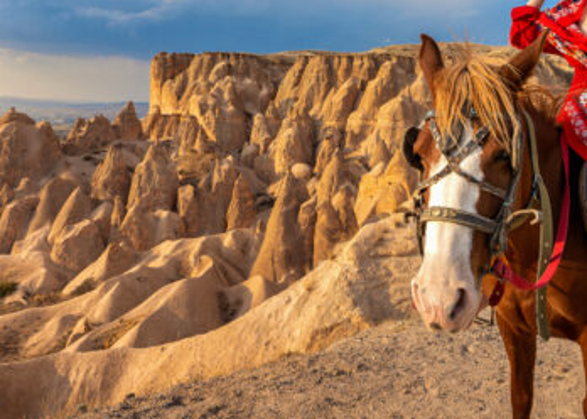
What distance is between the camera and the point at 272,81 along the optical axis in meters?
75.3

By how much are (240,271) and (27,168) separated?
28517 mm

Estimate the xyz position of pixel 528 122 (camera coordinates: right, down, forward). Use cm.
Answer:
(104, -38, 234)

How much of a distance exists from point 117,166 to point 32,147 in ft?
33.3

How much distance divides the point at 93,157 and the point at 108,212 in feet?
58.7

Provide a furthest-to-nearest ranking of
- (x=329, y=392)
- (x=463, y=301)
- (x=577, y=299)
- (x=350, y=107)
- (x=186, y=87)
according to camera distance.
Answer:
(x=186, y=87) → (x=350, y=107) → (x=329, y=392) → (x=577, y=299) → (x=463, y=301)

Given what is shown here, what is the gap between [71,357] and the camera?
1346 centimetres

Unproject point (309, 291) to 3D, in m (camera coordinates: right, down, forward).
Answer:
(0.32, 1.30, 9.62)

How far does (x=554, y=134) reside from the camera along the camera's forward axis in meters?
2.55

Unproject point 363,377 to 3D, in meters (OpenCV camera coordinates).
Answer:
(0.74, 1.67, 5.95)

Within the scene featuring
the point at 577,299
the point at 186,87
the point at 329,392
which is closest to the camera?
the point at 577,299

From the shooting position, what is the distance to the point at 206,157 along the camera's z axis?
4958cm

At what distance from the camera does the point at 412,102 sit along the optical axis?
43.6 metres

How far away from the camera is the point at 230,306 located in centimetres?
2147

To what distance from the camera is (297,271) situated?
26.8 meters

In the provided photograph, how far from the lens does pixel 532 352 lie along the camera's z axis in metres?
3.22

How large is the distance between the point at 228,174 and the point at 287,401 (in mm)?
34253

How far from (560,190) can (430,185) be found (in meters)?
0.83

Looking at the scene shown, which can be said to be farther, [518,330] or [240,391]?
[240,391]

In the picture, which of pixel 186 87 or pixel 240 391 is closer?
pixel 240 391

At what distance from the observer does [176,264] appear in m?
26.1

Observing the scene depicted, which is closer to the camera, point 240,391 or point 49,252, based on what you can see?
point 240,391

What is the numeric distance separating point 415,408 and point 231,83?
64.0 m
